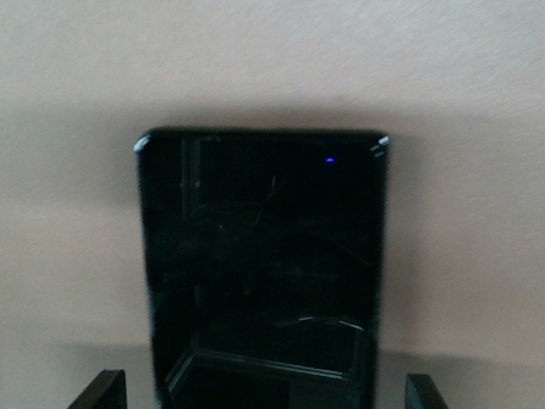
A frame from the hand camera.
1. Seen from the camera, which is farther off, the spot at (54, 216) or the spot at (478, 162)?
My answer is the spot at (54, 216).
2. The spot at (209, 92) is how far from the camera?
About 0.135m.
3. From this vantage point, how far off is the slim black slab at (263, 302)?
Looks like 0.139m.
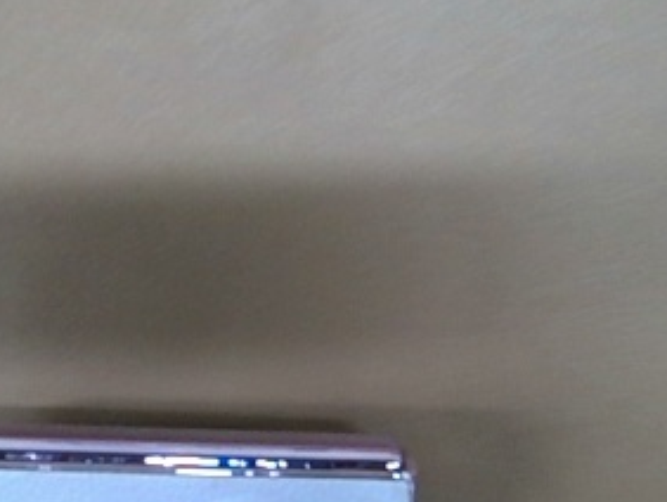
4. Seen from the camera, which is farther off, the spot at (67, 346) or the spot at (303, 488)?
My answer is the spot at (67, 346).
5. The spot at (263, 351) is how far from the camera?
About 0.148m.
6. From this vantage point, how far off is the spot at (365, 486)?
Looks like 0.126m.
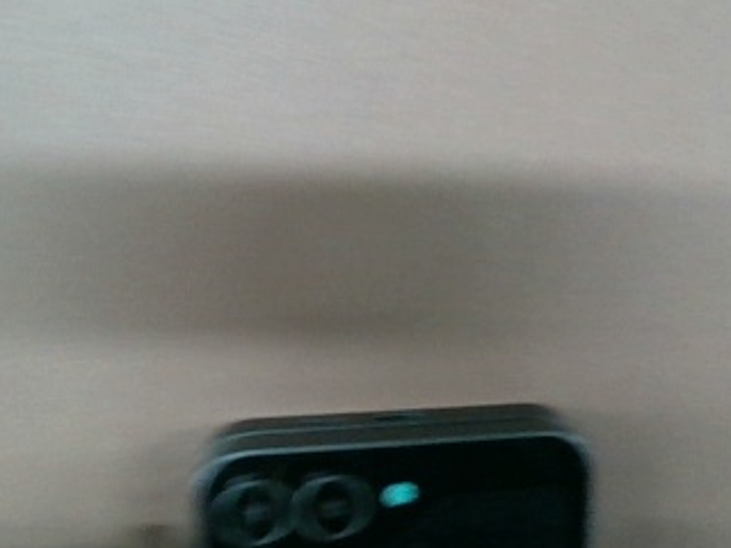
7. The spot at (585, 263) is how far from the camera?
About 0.161m.
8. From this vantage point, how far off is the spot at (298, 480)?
Looks like 0.144m.
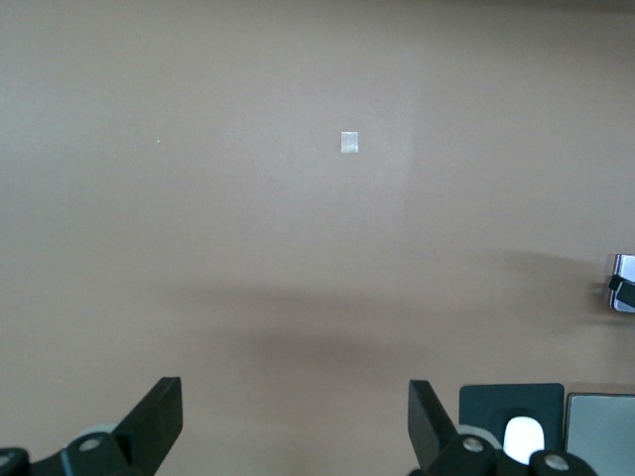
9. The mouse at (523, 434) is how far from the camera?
About 0.574m.
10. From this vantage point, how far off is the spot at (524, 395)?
Looks like 0.586m.
